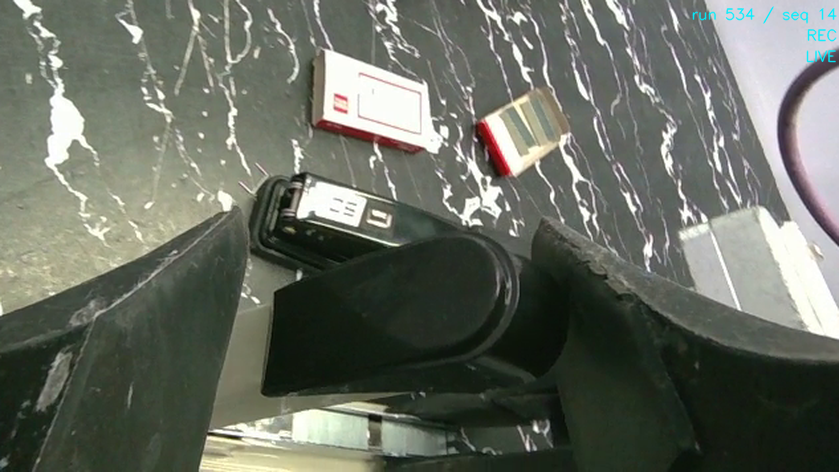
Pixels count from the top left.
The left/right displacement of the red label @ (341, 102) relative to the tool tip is 1.0in left.
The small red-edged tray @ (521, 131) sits 9.8in from the gripper's fingertips.
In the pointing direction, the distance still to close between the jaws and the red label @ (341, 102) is 4.9in.
